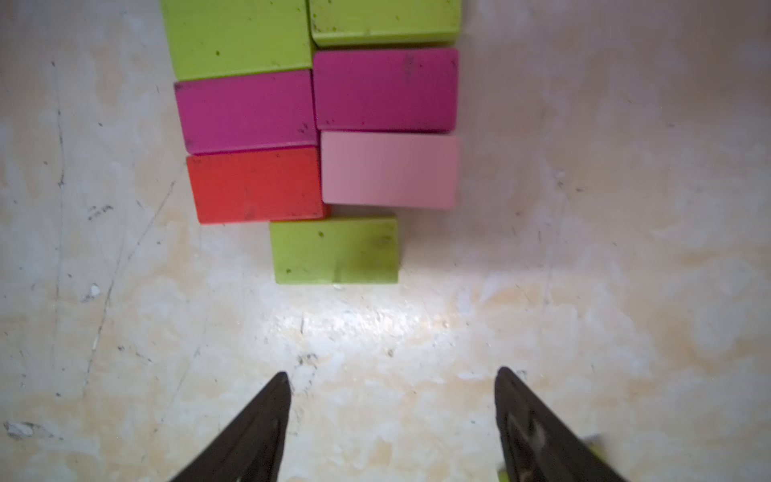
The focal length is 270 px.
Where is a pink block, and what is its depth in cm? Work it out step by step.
Position in the image: (390, 169)
Opposite edges: (321, 168), (458, 172)
Apparent size = √((458 - 321)² + (172 - 168)²) = 137 px
Actual size ≈ 6.2 cm
Depth = focal length × actual size / apparent size = 270 × 6.2 / 137 = 12.2 cm
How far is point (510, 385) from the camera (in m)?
0.085
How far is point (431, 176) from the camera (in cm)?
12.2
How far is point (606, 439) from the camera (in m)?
0.161
